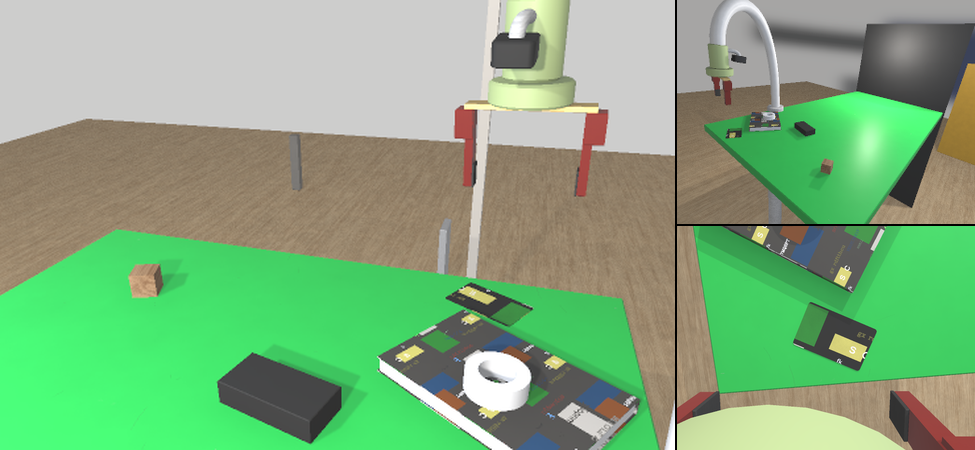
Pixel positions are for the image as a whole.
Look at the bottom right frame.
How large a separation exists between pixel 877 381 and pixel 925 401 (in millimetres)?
279

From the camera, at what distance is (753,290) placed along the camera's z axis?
269mm

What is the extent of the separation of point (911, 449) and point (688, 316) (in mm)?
1384

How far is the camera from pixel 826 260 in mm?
247

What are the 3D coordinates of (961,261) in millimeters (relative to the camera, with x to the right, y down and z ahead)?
(152, -85, 261)

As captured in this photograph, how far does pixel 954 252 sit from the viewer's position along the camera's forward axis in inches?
10.22

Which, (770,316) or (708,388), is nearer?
(770,316)

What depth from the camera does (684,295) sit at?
1184mm

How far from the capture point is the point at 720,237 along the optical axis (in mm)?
261

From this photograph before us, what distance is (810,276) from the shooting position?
0.871 ft

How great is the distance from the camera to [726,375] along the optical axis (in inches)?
11.13

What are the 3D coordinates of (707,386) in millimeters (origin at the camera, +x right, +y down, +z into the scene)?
(-638, 261, 1246)

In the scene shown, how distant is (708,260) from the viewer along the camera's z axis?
265 millimetres

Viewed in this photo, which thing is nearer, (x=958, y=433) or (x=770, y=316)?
(x=770, y=316)

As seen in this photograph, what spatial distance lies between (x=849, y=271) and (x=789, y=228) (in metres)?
0.08

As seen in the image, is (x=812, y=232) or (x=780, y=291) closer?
(x=812, y=232)

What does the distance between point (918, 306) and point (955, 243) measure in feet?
0.26
